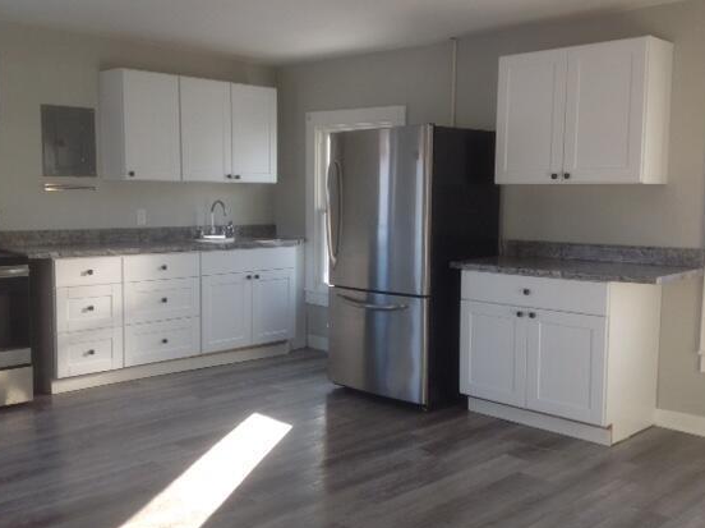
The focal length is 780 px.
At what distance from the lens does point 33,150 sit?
491 cm

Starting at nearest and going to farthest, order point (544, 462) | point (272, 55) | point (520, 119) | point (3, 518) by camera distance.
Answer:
point (3, 518) → point (544, 462) → point (520, 119) → point (272, 55)

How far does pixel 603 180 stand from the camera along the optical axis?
13.2 ft

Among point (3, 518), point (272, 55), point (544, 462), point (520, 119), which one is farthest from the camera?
point (272, 55)

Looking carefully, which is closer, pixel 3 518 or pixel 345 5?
pixel 3 518

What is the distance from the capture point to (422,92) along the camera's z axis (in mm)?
5295

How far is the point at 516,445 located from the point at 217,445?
148 cm

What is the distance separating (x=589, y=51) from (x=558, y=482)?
2.16 m

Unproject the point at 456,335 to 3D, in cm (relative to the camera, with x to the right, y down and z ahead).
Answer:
(61, 42, 456)

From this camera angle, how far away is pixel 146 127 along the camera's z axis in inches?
203

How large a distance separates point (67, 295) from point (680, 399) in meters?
3.51

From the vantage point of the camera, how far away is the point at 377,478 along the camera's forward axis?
3.38 metres

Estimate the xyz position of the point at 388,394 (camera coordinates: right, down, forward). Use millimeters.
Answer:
(213, 762, 4543)

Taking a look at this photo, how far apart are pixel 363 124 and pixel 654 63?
228 cm

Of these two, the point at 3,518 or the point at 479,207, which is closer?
the point at 3,518

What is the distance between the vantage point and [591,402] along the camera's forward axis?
3.84 meters

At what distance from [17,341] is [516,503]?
2888mm

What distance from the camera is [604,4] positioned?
13.5 ft

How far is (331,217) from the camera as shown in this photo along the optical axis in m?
4.77

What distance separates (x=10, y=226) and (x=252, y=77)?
2.23 m

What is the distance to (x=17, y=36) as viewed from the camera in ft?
15.7

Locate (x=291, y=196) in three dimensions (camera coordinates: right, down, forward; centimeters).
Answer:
(-49, -55, 627)

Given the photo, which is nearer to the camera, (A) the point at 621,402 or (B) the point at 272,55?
(A) the point at 621,402
